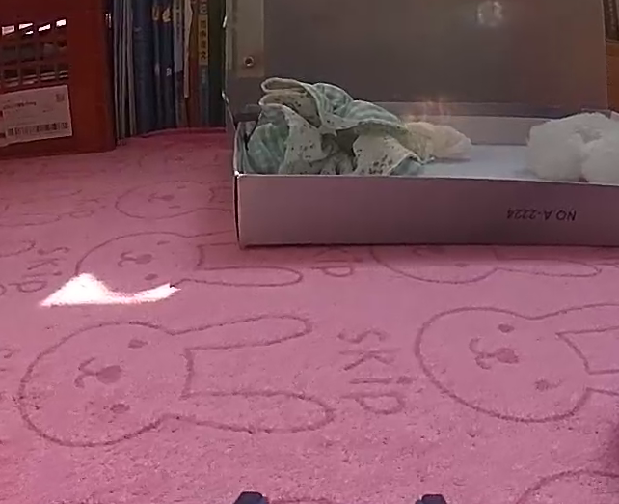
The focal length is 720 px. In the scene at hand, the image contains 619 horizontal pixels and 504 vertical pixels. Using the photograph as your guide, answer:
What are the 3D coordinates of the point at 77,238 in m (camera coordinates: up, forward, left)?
(0.010, 0.373, 0.124)

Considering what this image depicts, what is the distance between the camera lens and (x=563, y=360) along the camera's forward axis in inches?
9.84

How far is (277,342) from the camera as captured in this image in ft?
0.87

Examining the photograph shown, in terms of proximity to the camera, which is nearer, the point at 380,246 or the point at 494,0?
the point at 380,246

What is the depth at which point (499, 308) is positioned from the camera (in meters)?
0.29

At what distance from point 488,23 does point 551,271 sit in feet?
1.05

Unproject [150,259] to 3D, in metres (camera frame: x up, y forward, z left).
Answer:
(-0.002, 0.342, 0.076)

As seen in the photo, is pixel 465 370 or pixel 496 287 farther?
pixel 496 287

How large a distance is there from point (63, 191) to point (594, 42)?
17.40 inches

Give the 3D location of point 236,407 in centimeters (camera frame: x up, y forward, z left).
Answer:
(-4.9, 22.5, 2.3)

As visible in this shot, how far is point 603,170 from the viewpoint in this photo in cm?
43.6

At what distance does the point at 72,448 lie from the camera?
0.20 metres

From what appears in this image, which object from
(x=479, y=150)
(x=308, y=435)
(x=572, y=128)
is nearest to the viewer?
(x=308, y=435)

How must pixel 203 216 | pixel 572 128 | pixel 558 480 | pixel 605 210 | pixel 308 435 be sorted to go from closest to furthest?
pixel 558 480, pixel 308 435, pixel 605 210, pixel 203 216, pixel 572 128

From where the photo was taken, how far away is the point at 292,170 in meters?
0.43

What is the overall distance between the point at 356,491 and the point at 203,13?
48.4 cm

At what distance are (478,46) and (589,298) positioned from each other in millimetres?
335

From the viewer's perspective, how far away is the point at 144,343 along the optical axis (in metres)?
0.27

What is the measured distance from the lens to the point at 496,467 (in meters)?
0.19

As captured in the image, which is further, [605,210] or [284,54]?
[284,54]

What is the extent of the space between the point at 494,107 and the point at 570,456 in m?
0.40

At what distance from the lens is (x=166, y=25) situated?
57.1 centimetres

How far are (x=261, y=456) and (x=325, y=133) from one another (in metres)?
0.27
